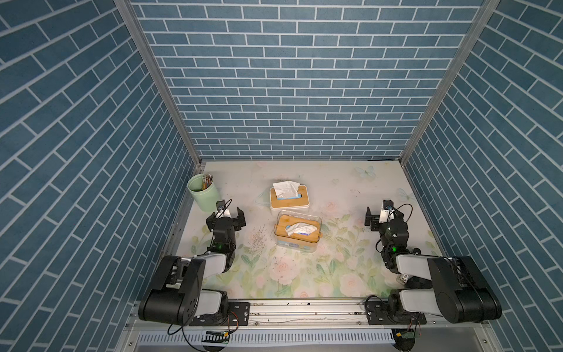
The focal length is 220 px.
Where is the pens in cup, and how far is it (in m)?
(206, 180), 0.906 m
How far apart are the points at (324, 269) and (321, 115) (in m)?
0.689
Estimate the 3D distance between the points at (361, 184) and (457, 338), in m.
0.685
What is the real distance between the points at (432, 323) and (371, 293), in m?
0.207
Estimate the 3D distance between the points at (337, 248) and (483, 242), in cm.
50.4
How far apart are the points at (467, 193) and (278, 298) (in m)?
0.810
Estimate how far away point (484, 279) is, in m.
0.455
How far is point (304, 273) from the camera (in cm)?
84.3
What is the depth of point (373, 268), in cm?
85.8
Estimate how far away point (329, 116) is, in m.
1.051
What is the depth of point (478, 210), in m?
0.771
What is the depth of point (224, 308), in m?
0.669
